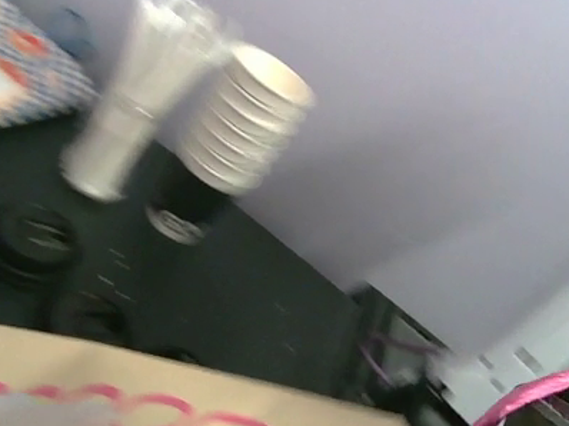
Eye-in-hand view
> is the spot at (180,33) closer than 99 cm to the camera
yes
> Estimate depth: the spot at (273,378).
56.8 cm
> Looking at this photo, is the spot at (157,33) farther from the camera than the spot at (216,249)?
no
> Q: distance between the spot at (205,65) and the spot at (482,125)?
34.6 cm
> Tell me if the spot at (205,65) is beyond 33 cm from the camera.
yes
